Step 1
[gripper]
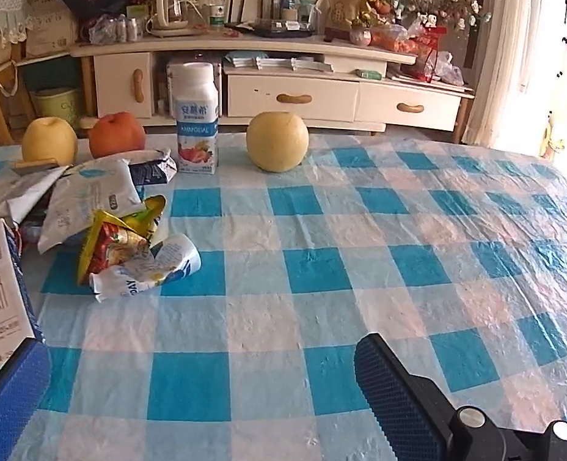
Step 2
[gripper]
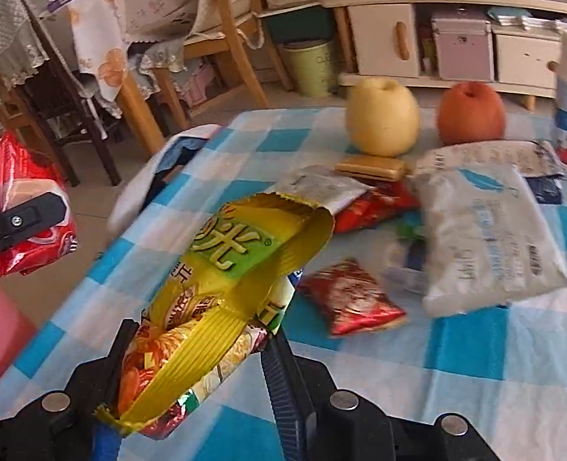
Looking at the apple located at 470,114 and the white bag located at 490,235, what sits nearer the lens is the white bag.
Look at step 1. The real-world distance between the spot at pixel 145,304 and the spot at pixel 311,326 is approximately 137 millimetres.
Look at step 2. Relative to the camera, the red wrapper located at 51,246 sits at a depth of 174 millimetres.
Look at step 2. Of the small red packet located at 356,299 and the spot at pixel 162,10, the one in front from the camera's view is the small red packet located at 356,299.
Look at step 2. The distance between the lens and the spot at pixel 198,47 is 1322 millimetres.
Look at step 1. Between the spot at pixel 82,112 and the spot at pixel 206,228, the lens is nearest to the spot at pixel 206,228.
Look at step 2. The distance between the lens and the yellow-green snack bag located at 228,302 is 94 millimetres.
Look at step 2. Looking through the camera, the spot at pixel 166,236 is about 358 millimetres away.
